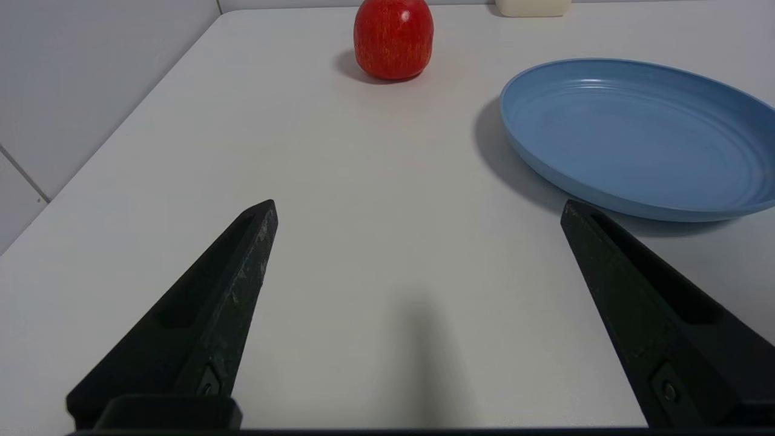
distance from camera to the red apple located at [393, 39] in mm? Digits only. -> 335
